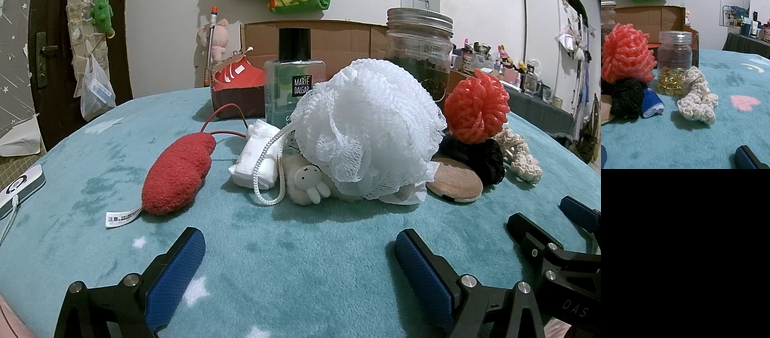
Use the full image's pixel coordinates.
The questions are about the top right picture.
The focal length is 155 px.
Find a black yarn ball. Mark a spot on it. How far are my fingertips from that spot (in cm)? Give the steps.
Where the fingertips would meet: at (672, 145), depth ≈ 12.9 cm
Black yarn ball: at (626, 100), depth ≈ 13.4 cm
Ahead = object depth − fingertip depth = 13.4 − 12.9 = 0.5 cm
Right of the fingertips ≈ -4.0 cm
Down from the fingertips ≈ -3.8 cm
Total distance = √(ahead² + right² + down²) = √(0.5² + (-4.0)² + (-3.8)²) = 5.5 cm
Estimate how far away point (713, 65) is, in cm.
32.4
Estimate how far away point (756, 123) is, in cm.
14.8
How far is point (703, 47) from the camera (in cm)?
130.2
